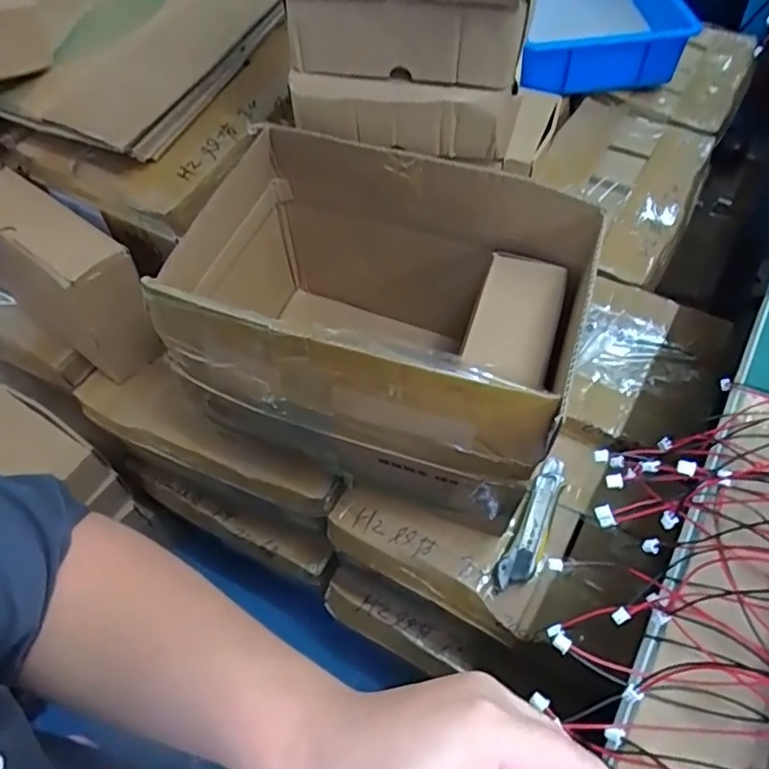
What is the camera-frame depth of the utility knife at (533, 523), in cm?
63.2
